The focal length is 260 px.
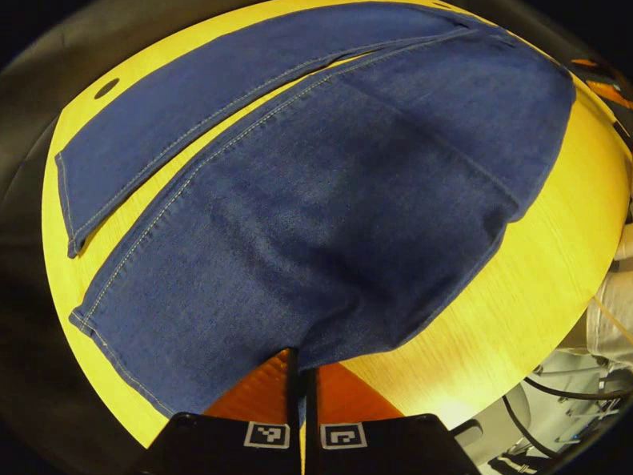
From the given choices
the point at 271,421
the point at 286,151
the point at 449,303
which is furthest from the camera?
the point at 286,151

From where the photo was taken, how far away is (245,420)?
6.3 cm

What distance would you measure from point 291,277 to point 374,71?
0.600 ft

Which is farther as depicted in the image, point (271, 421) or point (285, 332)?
point (285, 332)

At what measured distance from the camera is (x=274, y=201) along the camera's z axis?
14.4 cm

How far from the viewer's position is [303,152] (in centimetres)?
14.8

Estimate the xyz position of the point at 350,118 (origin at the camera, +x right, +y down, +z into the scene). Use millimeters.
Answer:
(23, -89, 150)

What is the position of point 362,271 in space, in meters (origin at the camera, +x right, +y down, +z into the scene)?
(0.024, 0.020, 0.129)

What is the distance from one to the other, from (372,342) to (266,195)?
0.356 feet

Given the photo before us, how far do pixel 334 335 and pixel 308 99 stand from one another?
0.562 feet

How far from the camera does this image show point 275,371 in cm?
10.1

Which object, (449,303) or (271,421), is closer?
(271,421)

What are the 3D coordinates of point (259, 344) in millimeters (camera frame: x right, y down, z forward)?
(-31, 66, 127)

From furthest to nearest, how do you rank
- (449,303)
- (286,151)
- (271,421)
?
(286,151)
(449,303)
(271,421)

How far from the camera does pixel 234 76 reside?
181 millimetres

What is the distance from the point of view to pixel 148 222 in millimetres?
156

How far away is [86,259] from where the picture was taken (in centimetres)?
16.8

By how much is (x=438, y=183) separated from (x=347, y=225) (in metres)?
0.06

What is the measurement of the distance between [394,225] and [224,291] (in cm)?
10.3

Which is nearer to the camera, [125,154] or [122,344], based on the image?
[122,344]

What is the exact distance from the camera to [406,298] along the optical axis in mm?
122

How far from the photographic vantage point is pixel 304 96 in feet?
0.52

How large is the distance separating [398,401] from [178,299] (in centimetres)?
15.2
